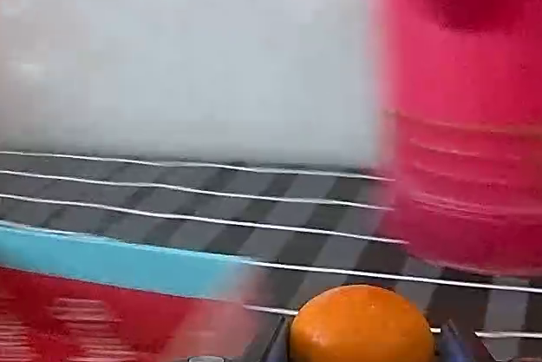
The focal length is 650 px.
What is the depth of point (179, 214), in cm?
40.4
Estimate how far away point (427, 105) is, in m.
0.310
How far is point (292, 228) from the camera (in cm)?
38.1
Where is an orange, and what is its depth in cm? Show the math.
Location: (360, 344)
Edges: (289, 348), (433, 348)
Size in the image = 433 - 289 = 144 px
Physical size ~ 2.7 cm
Depth = focal length * physical size / size in the image = 650 * 2.7 / 144 = 12.2 cm
